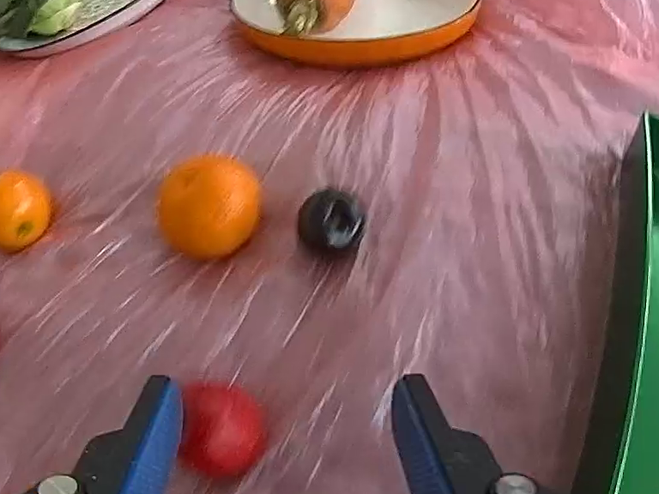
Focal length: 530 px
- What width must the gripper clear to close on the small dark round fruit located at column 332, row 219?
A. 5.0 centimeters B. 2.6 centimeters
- B
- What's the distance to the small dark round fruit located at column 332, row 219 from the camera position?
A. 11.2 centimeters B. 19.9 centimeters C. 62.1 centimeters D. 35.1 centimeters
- B
